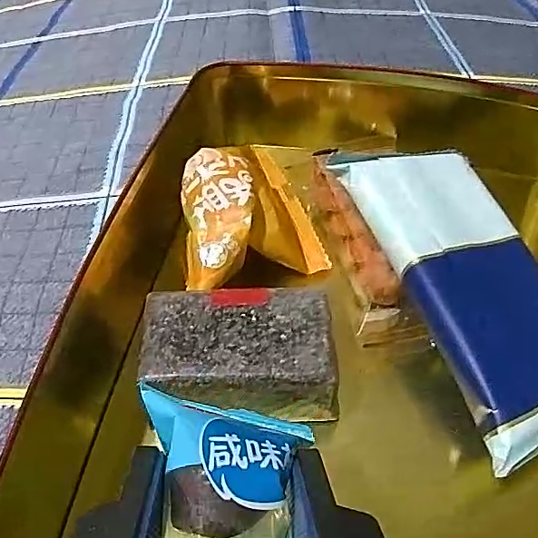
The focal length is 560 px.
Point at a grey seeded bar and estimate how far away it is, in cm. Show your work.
Location: (229, 347)
Edges: (141, 353), (334, 353)
Apparent size = 334 - 141 = 193 px
True size ≈ 5.7 cm
Depth = focal length · true size / apparent size = 560 · 5.7 / 193 = 16.5 cm
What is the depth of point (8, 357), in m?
0.207
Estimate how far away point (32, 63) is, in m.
0.371
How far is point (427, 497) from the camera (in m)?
0.158
